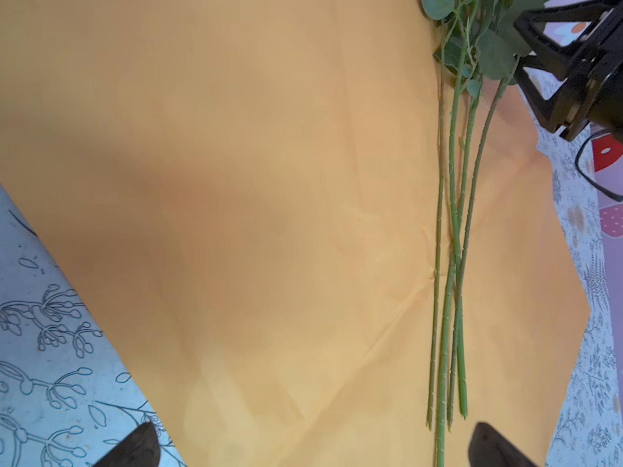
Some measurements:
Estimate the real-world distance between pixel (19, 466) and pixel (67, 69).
16.3 centimetres
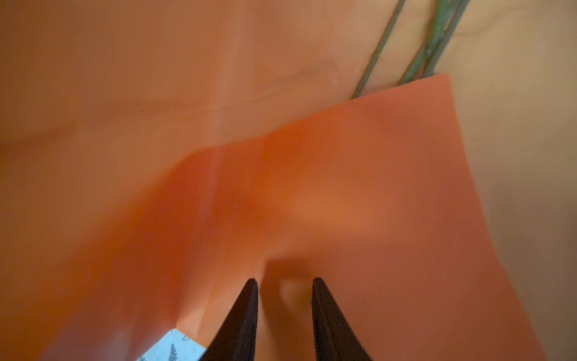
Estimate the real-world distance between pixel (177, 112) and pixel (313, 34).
9.3 centimetres
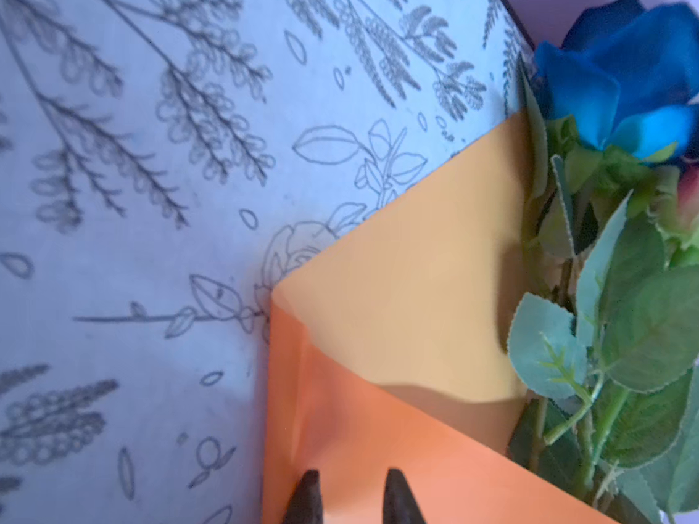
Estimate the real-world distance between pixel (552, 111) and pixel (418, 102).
7.1 centimetres
